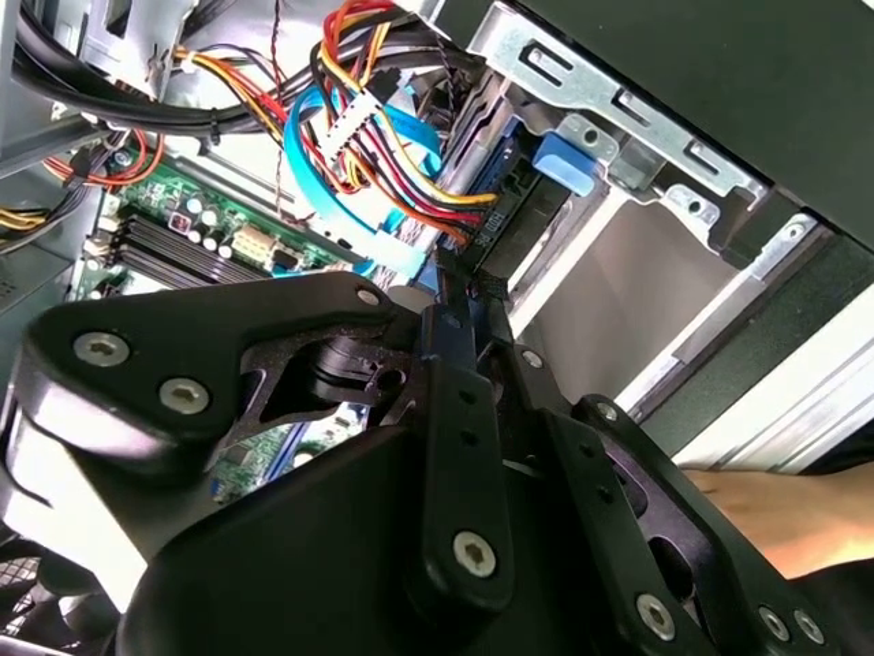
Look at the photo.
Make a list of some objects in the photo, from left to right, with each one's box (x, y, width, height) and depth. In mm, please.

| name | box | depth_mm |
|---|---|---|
| black cable | [0, 134, 126, 123] | 295 |
| black cable | [14, 10, 415, 128] | 214 |
| black cable | [16, 4, 112, 96] | 172 |
| green motherboard | [70, 164, 291, 340] | 306 |
| metal drive bracket | [74, 0, 125, 100] | 223 |
| multicolored wire bundle | [176, 0, 318, 243] | 140 |
| black cable | [199, 44, 73, 34] | 253 |
| black cable | [309, 44, 28, 79] | 135 |
| metal drive bracket | [467, 3, 300, 206] | 121 |

